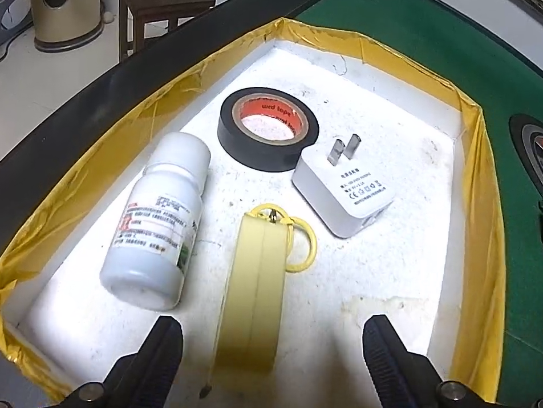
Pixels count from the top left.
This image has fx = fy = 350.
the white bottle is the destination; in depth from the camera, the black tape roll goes closer
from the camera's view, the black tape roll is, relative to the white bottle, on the right.
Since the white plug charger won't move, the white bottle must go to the right in the image to meet it.
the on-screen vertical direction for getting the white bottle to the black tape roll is up
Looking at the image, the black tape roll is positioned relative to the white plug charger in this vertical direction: up.
